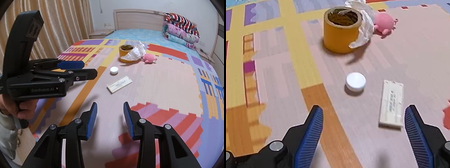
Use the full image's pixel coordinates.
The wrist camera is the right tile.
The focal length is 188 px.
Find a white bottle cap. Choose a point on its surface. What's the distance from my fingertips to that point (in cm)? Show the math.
Where the fingertips would meet: pixel (364, 112), depth ≈ 13.1 cm
White bottle cap: pixel (356, 82), depth ≈ 19.2 cm
Forward = object depth − fingertip depth = 19.2 − 13.1 = 6.1 cm
Right of the fingertips ≈ -0.8 cm
Down from the fingertips ≈ -1.5 cm
Total distance = √(forward² + right² + down²) = √(6.1² + (-0.8)² + (-1.5)²) = 6.3 cm
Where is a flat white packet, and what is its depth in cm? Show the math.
Pixel: (391, 107)
Edge pixels: (380, 103), (403, 105)
Size in the image = √((403 − 380)² + (105 − 103)²) = 23 px
Actual size ≈ 2.4 cm
Distance from the camera = focal length × actual size / size in the image = 188 × 2.4 / 23 = 19.6 cm
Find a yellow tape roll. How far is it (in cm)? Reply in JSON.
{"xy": [342, 29], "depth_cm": 20.5}
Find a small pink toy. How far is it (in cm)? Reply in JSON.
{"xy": [383, 24], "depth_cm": 26.0}
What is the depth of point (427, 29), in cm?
30.0
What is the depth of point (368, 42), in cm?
25.3
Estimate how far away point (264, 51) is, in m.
0.22
